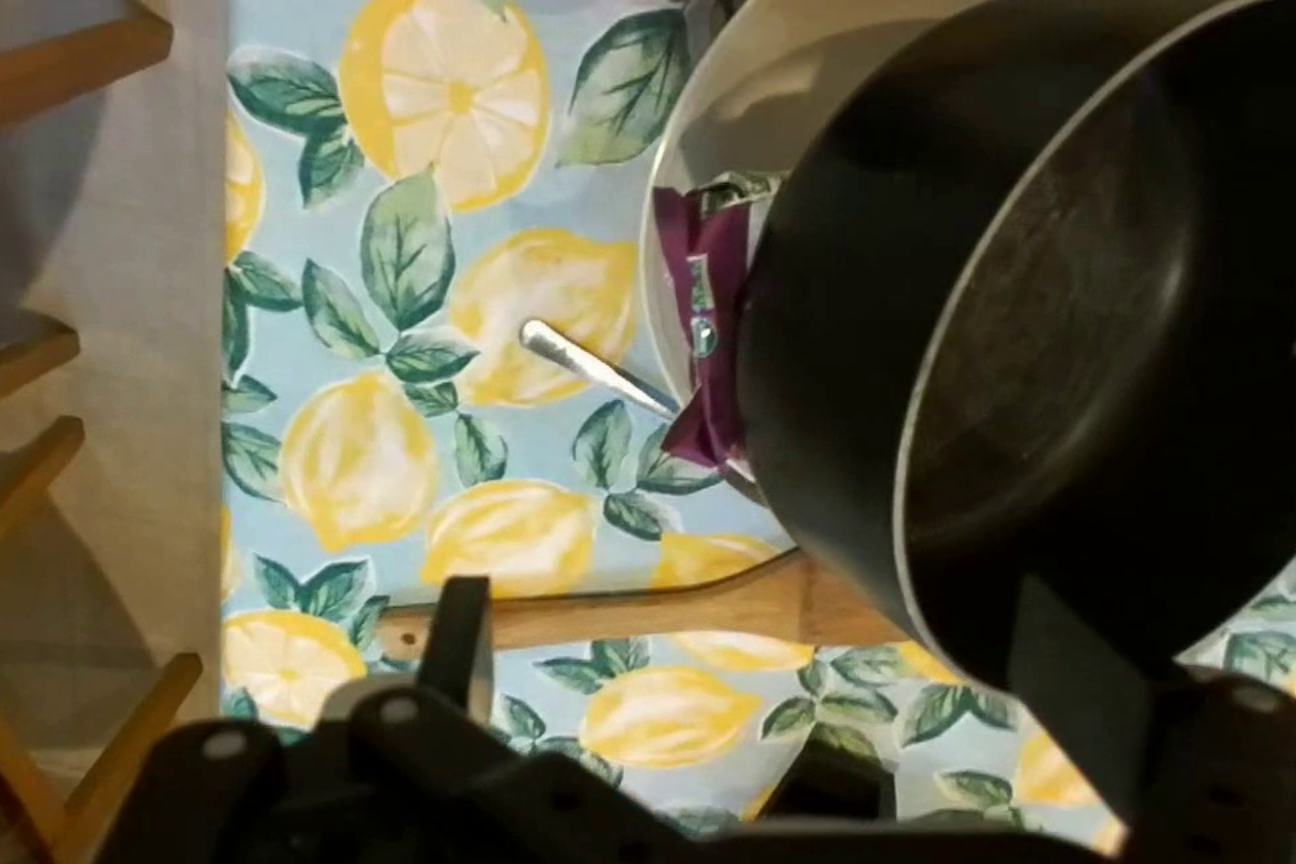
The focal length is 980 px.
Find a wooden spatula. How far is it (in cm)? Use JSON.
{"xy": [791, 602], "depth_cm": 42.5}
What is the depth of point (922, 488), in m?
0.35
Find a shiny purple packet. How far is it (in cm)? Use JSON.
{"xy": [708, 218], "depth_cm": 26.9}
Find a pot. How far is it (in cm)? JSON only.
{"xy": [1082, 344], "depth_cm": 34.4}
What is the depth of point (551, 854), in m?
0.08
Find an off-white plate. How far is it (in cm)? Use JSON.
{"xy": [798, 51], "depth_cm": 31.2}
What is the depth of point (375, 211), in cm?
36.3
